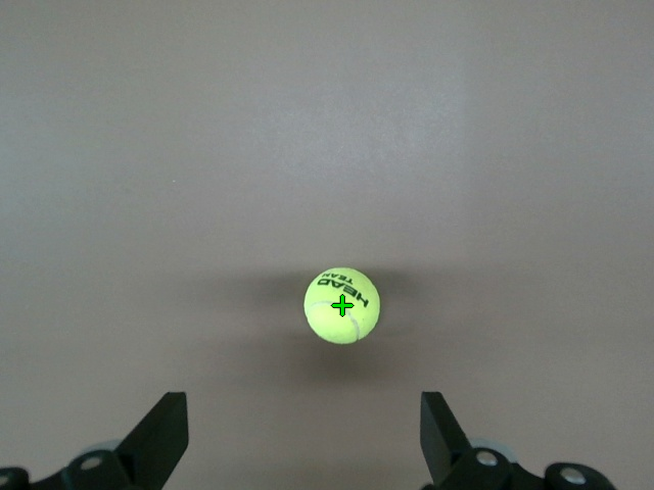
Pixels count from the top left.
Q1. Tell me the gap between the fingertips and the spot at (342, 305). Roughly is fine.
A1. The gap is 16 cm.

